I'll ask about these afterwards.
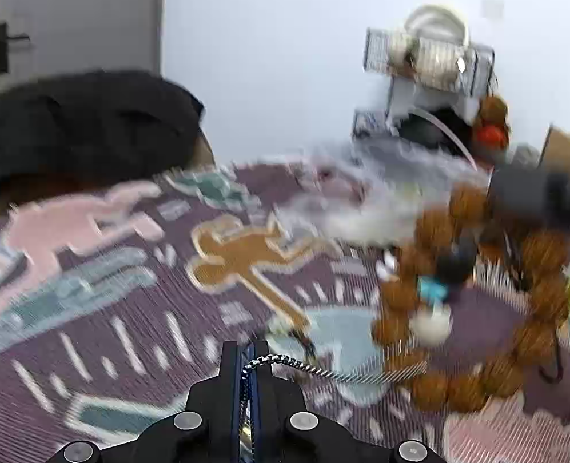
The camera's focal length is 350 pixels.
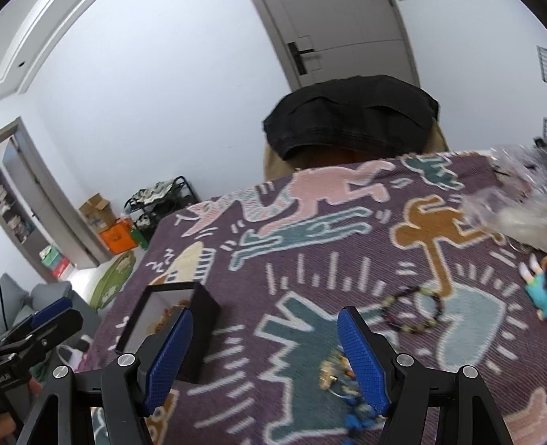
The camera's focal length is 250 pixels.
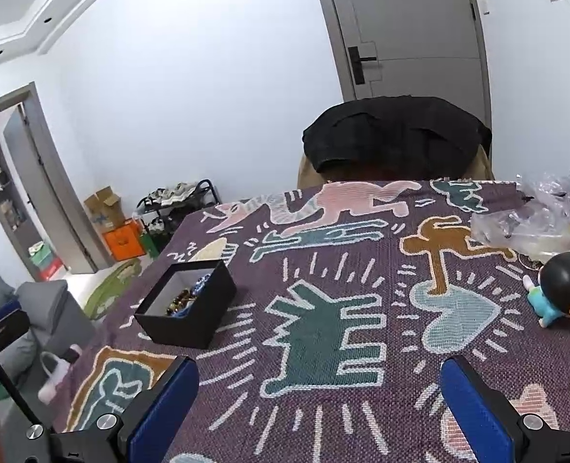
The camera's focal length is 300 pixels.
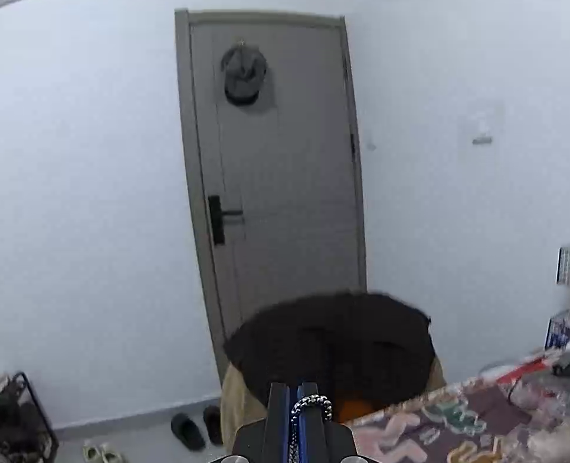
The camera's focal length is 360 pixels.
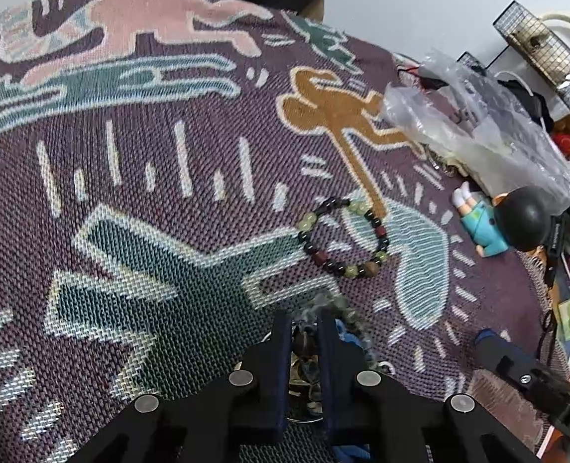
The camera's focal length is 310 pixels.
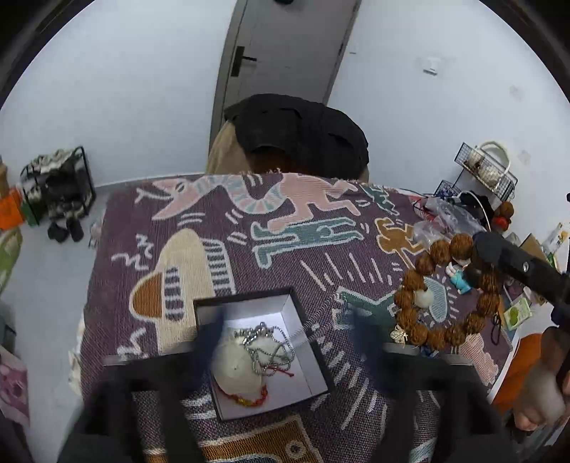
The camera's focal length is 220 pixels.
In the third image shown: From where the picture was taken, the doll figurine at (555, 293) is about 20 centimetres away.
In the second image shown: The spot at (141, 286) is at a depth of 42 centimetres.
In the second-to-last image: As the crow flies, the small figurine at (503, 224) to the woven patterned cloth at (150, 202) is 29 centimetres.
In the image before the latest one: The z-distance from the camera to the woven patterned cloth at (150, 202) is 16 centimetres.
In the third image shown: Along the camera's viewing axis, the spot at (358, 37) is 139 centimetres out.
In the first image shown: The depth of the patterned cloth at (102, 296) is 29 centimetres.
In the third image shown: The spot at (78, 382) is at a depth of 34 centimetres.
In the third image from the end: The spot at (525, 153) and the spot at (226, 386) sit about 108 centimetres from each other.
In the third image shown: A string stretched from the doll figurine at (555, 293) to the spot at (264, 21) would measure 188 centimetres.
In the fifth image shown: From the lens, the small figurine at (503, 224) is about 23 centimetres away.
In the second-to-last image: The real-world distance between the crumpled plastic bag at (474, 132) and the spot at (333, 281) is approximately 20 centimetres.
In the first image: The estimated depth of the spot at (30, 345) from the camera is 22 centimetres.
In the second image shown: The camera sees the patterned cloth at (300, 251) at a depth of 36 centimetres.
